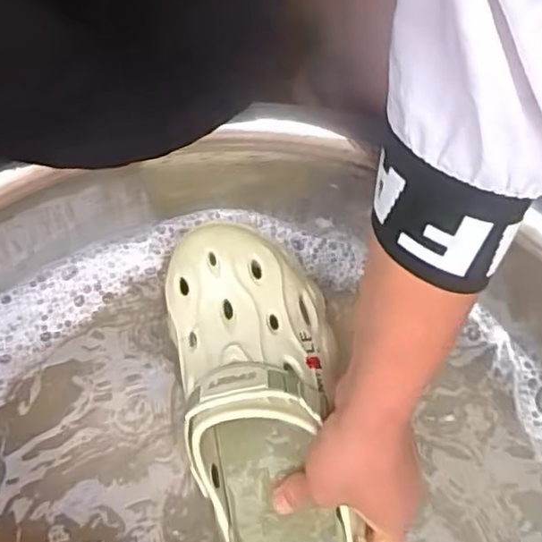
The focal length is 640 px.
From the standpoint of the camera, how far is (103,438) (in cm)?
47.2

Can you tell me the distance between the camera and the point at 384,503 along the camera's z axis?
39.0 centimetres

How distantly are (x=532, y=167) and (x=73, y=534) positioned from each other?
1.223 feet

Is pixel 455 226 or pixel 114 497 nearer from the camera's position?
pixel 455 226

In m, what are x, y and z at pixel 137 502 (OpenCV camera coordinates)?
(-0.093, 0.156, 0.464)

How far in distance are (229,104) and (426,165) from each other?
4.74 inches

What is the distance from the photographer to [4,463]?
0.45 metres

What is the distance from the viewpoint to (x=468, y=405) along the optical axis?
0.48 meters

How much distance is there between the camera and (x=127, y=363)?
0.48 m

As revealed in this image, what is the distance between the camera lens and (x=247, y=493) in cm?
44.7

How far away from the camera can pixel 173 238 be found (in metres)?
0.49

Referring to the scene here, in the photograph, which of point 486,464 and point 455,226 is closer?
point 455,226

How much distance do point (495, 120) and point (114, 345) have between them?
330mm

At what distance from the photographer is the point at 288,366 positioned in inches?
16.87

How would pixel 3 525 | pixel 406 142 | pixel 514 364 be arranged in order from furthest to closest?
pixel 514 364, pixel 3 525, pixel 406 142

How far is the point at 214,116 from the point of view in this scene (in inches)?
14.00

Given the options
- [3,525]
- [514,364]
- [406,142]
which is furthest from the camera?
[514,364]

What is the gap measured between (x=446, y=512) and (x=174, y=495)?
18.6cm

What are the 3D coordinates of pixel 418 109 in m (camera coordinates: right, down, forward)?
(0.063, -0.070, 0.274)

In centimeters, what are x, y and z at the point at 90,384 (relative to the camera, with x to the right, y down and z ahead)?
(-13.2, 8.0, 47.5)

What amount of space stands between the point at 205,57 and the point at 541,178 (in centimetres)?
18.1

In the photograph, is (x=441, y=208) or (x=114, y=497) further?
(x=114, y=497)

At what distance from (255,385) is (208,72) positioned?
0.621ft
